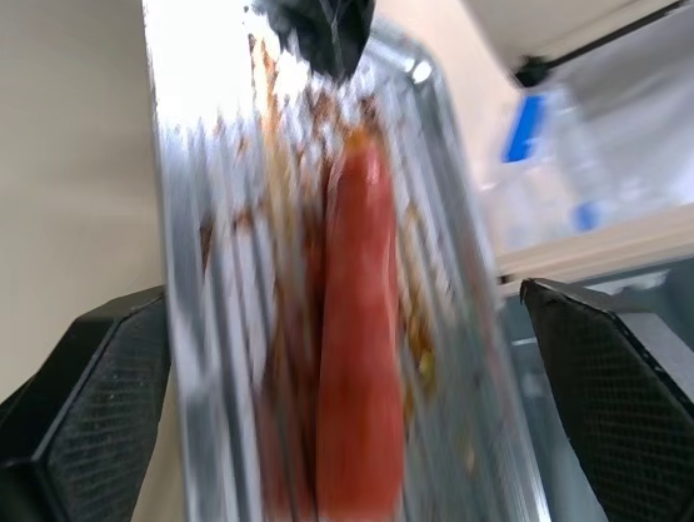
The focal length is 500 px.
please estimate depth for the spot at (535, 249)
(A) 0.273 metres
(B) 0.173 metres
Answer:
A
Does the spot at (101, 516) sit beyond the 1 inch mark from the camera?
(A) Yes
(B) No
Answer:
A
